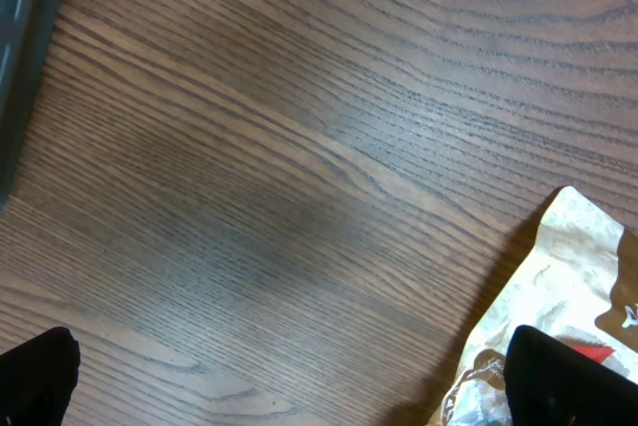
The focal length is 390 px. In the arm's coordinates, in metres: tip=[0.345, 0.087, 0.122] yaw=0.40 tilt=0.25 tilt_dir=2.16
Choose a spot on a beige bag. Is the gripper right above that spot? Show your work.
Beige bag: at (578, 294)
Spot straight below the gripper: (288, 227)
Error right in the picture ≈ 0.146 m
Error up in the picture ≈ -0.024 m
Picture right, in the arm's axes = (cos(yaw), sin(yaw)) = (cos(0.40), sin(0.40)) = (0.921, 0.389)
Picture up, in the arm's axes = (-sin(yaw), cos(yaw)) = (-0.389, 0.921)
Move = error right * picture right + error up * picture up = 0.146 * (0.921, 0.389) + (-0.024) * (-0.389, 0.921) = (0.144, 0.035) m
Target = tip + move = (0.345, 0.087) + (0.144, 0.035) = (0.489, 0.122) m
Length of the move = sqrt(0.144^2 + 0.035^2) = 0.148 m
Lined up (within 0.02 m)? 0.148 >= 0.02, so no
